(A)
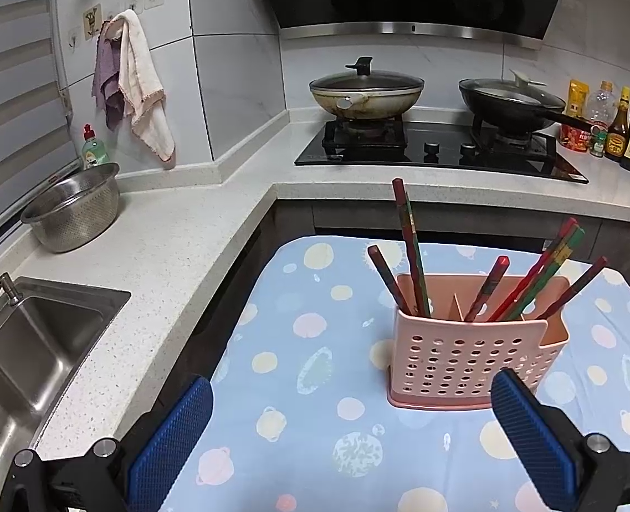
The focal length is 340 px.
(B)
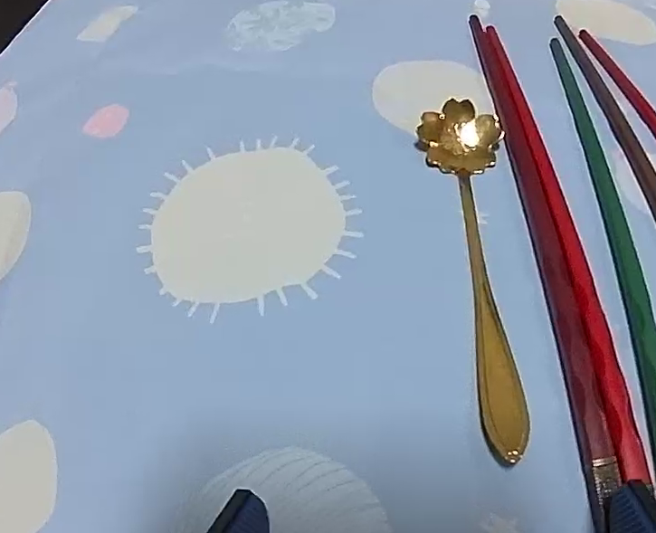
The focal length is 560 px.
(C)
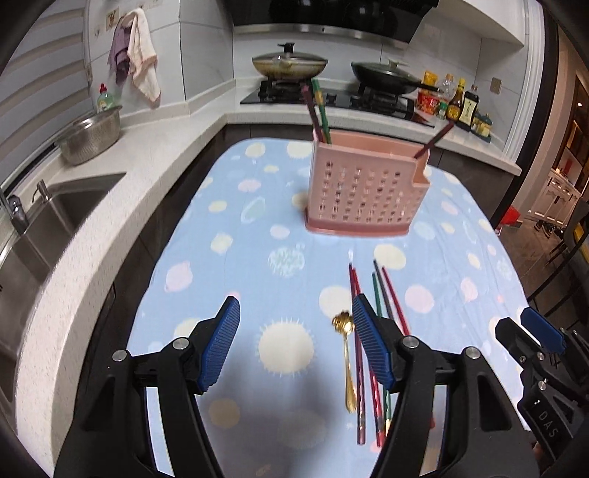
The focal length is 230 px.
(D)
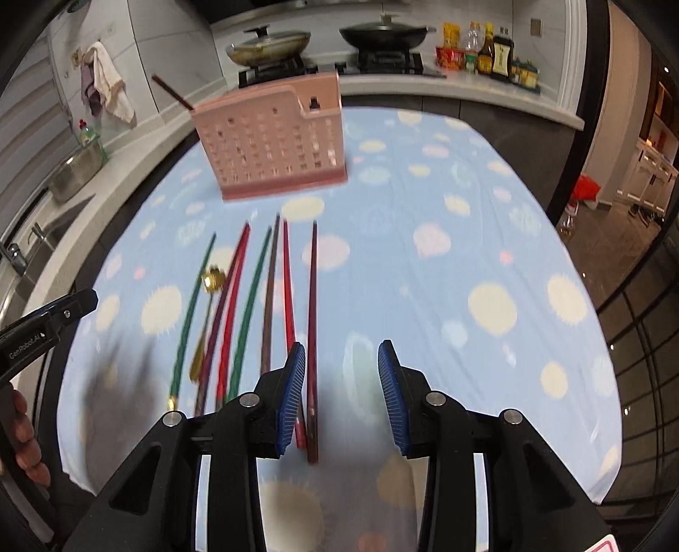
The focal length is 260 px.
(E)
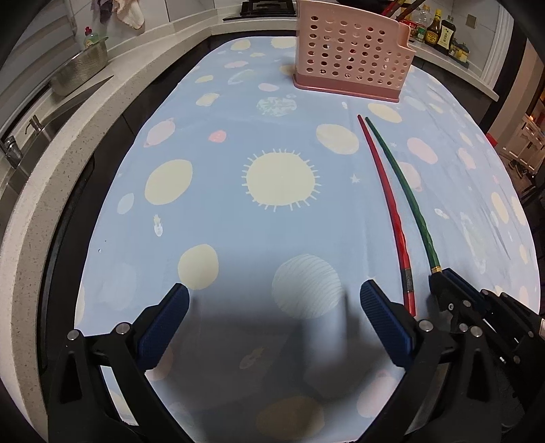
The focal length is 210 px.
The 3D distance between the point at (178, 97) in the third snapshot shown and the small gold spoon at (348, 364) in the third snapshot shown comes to 0.85 meters.
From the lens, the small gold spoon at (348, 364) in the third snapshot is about 0.22 meters away.
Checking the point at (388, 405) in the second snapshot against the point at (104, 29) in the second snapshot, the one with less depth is the point at (388, 405) in the second snapshot.
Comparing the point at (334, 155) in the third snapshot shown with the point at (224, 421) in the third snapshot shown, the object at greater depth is the point at (334, 155) in the third snapshot shown.
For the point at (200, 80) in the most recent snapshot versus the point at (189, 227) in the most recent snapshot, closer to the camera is the point at (189, 227) in the most recent snapshot.
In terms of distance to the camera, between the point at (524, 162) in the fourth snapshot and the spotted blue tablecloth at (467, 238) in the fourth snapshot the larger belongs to the point at (524, 162) in the fourth snapshot.
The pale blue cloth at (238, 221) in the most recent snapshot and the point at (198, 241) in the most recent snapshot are 0.04 meters apart.
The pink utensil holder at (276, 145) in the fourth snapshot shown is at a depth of 0.28 meters.
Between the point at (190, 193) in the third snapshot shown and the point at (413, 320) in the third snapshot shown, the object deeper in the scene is the point at (190, 193) in the third snapshot shown.
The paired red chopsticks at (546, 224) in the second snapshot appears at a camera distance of 0.16 meters.
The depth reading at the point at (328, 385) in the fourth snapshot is 0.19 meters.
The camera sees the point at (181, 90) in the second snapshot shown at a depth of 0.22 meters.
